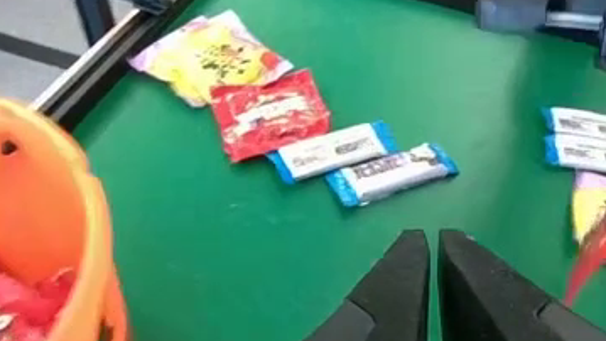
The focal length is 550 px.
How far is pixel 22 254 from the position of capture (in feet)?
1.037

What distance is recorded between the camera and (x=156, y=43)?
0.467 metres

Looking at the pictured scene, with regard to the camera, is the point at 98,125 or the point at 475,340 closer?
the point at 475,340

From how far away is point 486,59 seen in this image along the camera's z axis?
1.583 feet

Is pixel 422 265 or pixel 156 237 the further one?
pixel 156 237

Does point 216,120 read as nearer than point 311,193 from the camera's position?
No

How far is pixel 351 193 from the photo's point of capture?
377 millimetres

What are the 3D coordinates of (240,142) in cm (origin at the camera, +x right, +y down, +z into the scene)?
(-4.3, -2.0, 40.2)

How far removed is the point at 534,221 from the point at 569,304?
6.5 cm

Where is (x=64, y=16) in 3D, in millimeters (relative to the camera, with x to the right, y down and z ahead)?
(-778, -514, 1936)

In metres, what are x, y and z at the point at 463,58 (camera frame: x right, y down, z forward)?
(0.146, -0.103, 0.483)

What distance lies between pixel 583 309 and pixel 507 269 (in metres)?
0.293

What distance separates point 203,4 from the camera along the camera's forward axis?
52.3cm

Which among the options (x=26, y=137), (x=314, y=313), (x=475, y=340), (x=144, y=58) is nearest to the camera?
(x=475, y=340)

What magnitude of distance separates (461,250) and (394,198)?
29.4 cm

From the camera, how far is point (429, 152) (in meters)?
0.400

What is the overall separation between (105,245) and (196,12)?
0.354 meters

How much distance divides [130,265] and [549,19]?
0.899 feet

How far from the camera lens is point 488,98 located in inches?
17.72

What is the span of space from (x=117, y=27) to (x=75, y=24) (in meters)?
1.589

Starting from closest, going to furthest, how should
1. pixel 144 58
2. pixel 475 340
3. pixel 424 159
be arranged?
pixel 475 340 → pixel 424 159 → pixel 144 58

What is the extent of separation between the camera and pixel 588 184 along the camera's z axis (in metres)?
0.383

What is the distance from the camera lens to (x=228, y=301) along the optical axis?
0.334m
